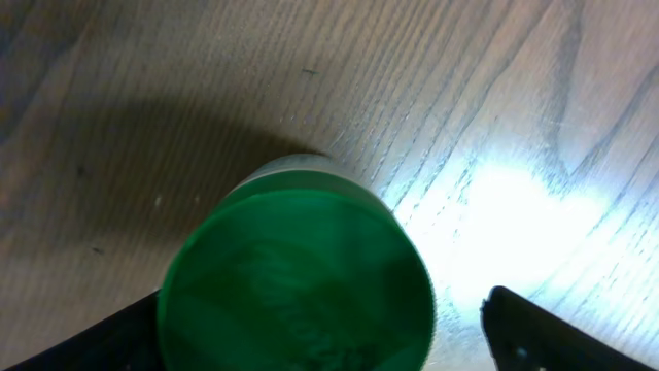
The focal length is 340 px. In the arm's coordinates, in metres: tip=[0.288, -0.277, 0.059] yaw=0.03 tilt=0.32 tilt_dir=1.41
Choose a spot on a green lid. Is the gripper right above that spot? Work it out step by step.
Green lid: at (296, 293)
Where the gripper would land: (328, 304)
Offset right in the image ≈ -0.009 m
Offset up in the image ≈ 0.010 m
Image right, in the arm's axes = (cos(yaw), sin(yaw)) = (cos(0.03), sin(0.03)) = (1.000, 0.030)
Image up, in the arm's axes = (-sin(yaw), cos(yaw)) = (-0.030, 1.000)
Move = offset right × image right + offset up × image up = -0.009 × (1.000, 0.030) + 0.010 × (-0.030, 1.000) = (-0.009, 0.010) m
Target = tip + move = (0.288, -0.277) + (-0.009, 0.010) = (0.279, -0.267) m
Distance to move = √((-0.009)² + 0.010²) = 0.013 m
Lined up (within 0.02 m)? 0.013 < 0.02, so yes
